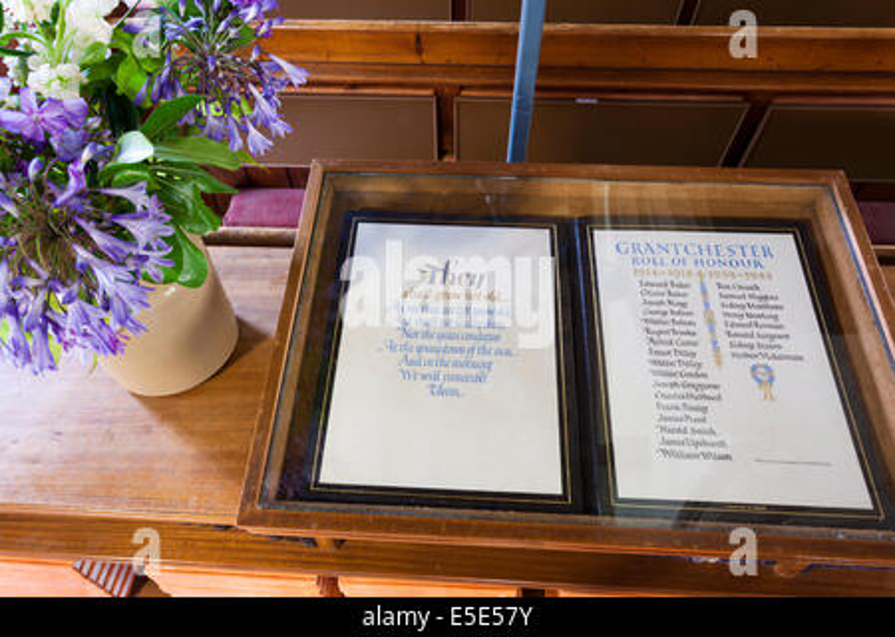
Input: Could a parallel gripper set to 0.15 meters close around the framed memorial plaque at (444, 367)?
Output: No.
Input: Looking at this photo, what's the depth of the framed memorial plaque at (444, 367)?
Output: Around 88 centimeters.
